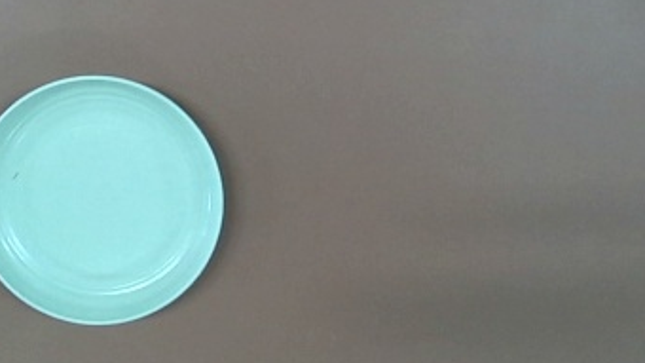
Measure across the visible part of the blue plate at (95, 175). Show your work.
Real size ~ 19.8 cm
Edges: (96, 76), (96, 324)
Size in pixels = 324 - 76 = 248 px
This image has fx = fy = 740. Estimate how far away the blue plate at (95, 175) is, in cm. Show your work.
Distance = focal length * real size / size in pixels = 740 * 19.8 / 248 = 59.1 cm
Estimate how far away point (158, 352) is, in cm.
61.5
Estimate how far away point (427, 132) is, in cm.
59.2
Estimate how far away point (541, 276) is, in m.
0.607
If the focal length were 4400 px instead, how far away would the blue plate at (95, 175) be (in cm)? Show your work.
Distance = focal length * real size / size in pixels = 4400 * 19.8 / 248 = 351.3 cm
